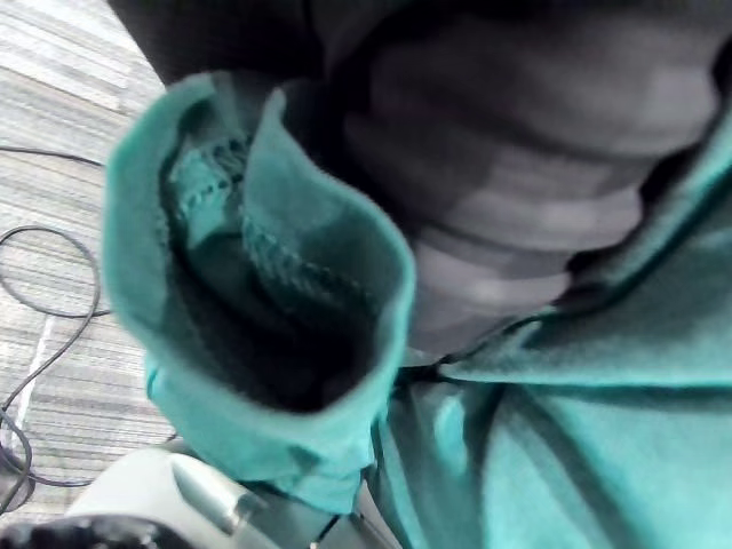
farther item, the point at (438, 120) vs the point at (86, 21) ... point at (86, 21)
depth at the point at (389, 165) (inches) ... 2.6
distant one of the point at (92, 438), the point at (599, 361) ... point at (92, 438)
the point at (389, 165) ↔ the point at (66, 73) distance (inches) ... 27.9
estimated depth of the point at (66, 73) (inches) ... 20.2
